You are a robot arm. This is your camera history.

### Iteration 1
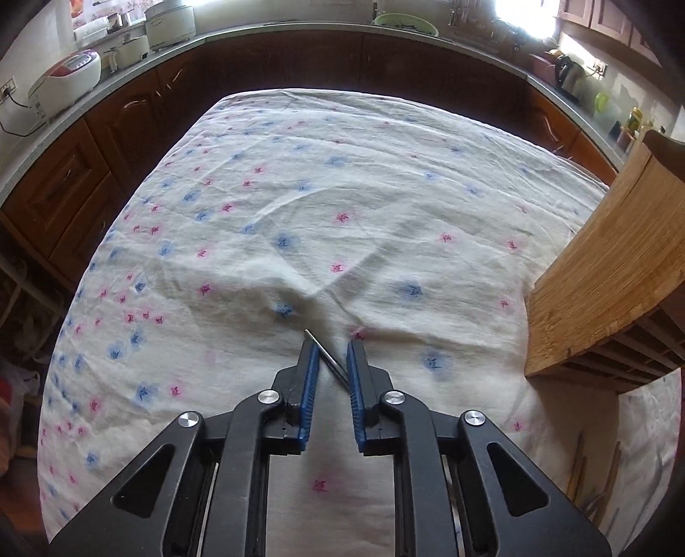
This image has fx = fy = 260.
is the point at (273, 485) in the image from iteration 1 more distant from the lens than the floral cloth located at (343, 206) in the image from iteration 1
no

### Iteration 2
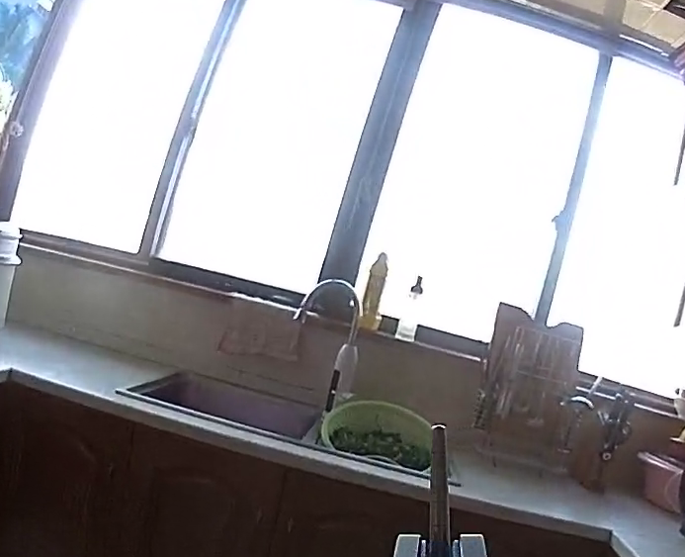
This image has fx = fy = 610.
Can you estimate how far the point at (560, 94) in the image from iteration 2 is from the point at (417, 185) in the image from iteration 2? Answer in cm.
approximately 61.4 cm
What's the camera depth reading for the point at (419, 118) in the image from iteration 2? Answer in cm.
approximately 203.1 cm

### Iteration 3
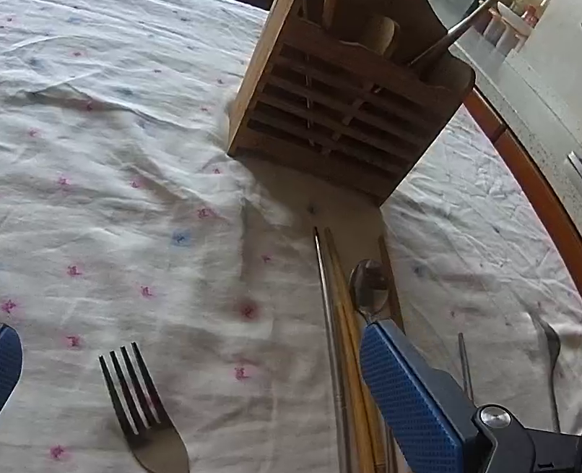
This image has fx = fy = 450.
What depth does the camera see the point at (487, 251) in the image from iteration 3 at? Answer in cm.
approximately 41.9 cm
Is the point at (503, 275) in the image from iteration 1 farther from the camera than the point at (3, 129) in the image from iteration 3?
no
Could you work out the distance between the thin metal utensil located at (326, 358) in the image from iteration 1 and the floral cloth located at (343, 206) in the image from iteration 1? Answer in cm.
approximately 10.2 cm
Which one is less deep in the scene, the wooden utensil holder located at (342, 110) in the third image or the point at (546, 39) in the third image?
the wooden utensil holder located at (342, 110) in the third image
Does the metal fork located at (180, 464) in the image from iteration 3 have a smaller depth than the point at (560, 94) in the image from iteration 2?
yes
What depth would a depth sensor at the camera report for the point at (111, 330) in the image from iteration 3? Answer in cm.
approximately 19.7 cm
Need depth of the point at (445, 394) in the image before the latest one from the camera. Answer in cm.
approximately 171.1 cm
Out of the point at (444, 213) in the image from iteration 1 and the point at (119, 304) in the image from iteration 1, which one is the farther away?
the point at (444, 213) in the image from iteration 1
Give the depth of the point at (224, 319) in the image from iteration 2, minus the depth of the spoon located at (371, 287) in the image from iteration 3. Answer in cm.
153.5 cm
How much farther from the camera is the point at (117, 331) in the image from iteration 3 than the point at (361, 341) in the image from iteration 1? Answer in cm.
7.1 cm
